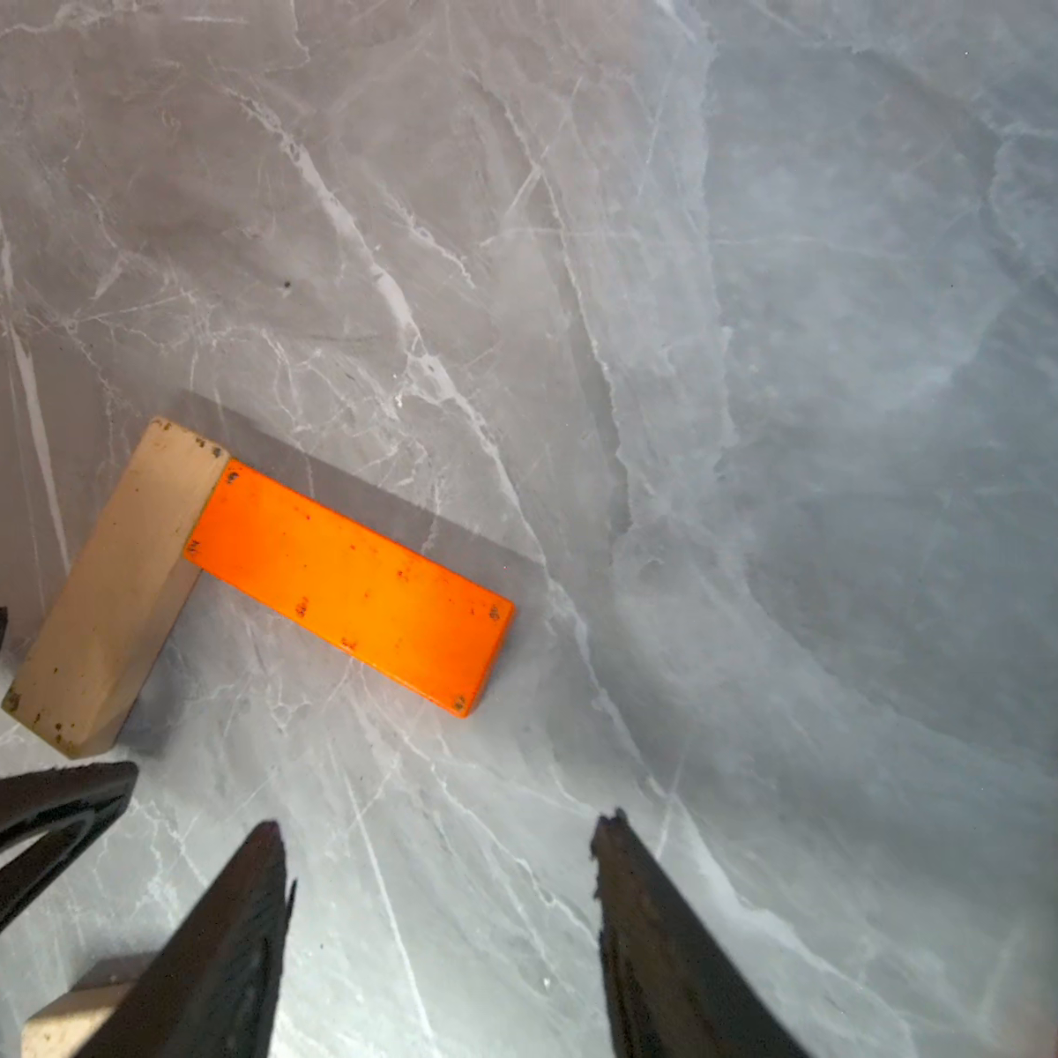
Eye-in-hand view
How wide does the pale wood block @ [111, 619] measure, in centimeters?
3.3 cm
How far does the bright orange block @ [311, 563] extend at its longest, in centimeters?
8.9 cm
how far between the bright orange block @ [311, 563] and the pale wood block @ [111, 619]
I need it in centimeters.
6.0 cm
